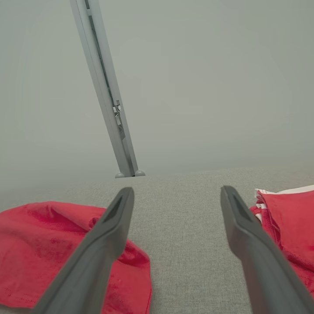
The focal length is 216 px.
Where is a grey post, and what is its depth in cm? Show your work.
Location: (105, 87)
Edges: (95, 90), (118, 84)
Size in the image = √((118 − 95)² + (90 − 84)²) = 24 px
Actual size ≈ 7.4 cm
Distance = focal length × actual size ÷ size in the image = 216 × 7.4 ÷ 24 = 66.6 cm
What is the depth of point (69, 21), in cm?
59.4
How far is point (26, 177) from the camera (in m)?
0.873
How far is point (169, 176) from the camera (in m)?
0.491
